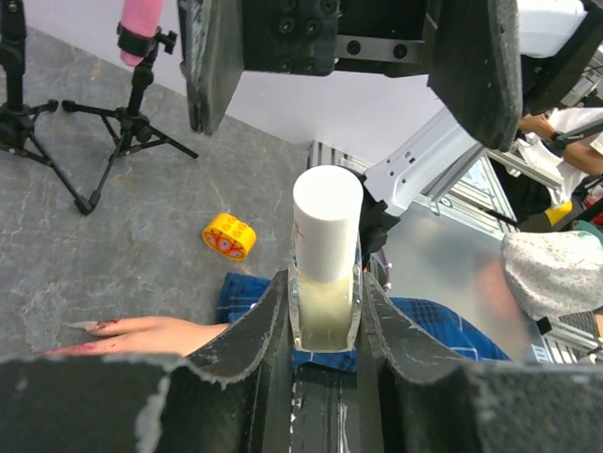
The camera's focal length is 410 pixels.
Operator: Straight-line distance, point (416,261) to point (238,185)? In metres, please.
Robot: 0.342
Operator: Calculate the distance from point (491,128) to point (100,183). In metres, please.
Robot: 0.501
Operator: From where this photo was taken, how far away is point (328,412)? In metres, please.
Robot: 0.464
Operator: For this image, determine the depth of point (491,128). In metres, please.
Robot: 0.104
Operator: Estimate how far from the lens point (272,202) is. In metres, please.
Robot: 0.663
